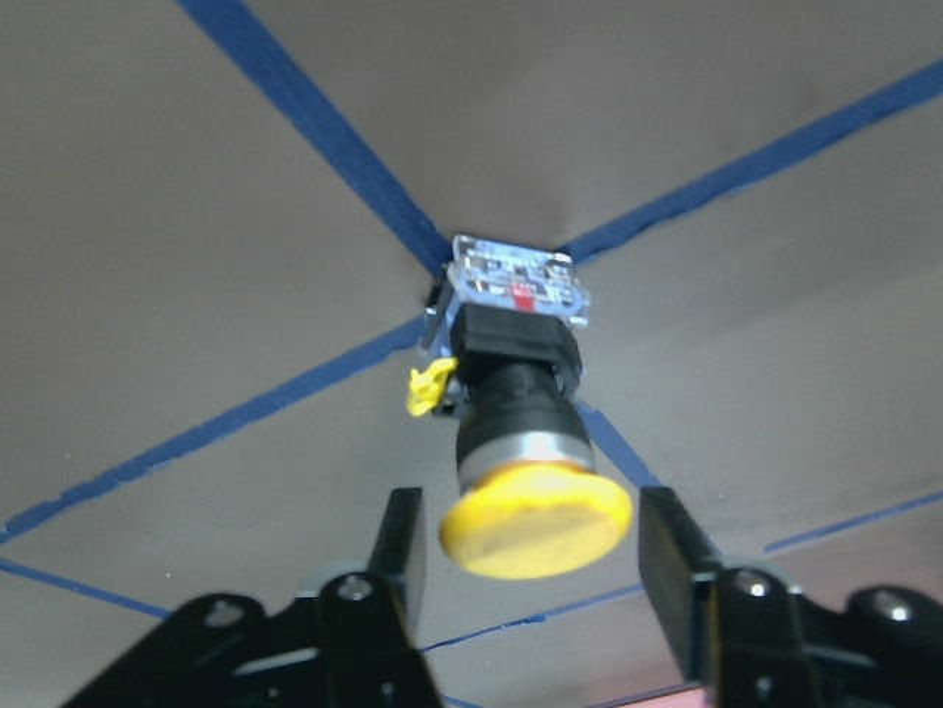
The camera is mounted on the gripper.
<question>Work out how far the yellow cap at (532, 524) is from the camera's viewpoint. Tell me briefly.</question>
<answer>In camera coordinates, the yellow cap at (532, 524) has a depth of 15.0 cm.</answer>
